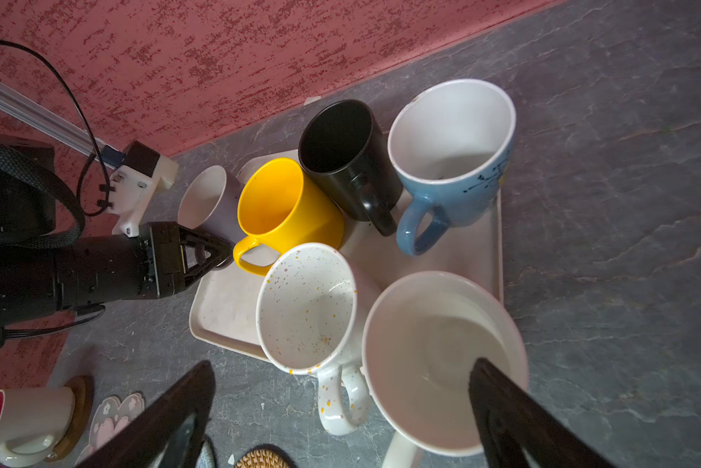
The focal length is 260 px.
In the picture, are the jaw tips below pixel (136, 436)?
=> no
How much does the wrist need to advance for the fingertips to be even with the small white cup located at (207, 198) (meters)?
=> about 0.261 m
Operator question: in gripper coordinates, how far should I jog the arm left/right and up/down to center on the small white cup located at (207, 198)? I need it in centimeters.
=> left by 16.5 cm, down by 3.5 cm
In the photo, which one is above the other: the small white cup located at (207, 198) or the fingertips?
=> the small white cup located at (207, 198)
